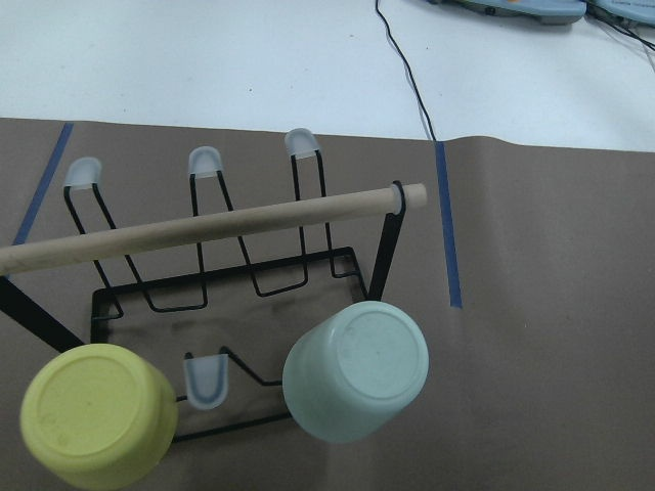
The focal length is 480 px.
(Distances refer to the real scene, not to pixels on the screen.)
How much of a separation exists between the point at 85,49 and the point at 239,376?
0.62 metres

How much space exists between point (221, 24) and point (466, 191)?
52.8 cm

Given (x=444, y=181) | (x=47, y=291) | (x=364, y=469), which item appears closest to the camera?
(x=364, y=469)

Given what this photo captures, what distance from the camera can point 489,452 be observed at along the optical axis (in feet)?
1.20

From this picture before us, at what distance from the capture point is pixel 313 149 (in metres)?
0.31

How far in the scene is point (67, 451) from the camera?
0.688 ft

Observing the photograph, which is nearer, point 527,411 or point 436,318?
point 527,411

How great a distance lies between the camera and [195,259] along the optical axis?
1.442 feet

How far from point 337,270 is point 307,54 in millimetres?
451

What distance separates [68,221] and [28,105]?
331 millimetres

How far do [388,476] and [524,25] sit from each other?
0.76 m

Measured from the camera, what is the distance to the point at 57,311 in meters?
0.41

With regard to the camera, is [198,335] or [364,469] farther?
[198,335]

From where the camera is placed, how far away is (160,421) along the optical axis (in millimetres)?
238

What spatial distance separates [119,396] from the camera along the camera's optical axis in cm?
22.3

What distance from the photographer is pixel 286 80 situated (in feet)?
2.35

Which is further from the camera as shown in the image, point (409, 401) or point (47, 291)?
point (47, 291)

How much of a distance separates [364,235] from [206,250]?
150 millimetres

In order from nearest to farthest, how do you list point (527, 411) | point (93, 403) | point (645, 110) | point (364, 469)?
point (93, 403) < point (364, 469) < point (527, 411) < point (645, 110)

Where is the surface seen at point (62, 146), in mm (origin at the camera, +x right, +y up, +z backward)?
(-279, 107, -500)

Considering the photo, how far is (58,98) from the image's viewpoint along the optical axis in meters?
0.68

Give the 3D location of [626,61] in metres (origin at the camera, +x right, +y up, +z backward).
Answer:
(0.481, 0.300, -0.761)

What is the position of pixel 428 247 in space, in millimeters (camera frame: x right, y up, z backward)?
(96, 1, -455)
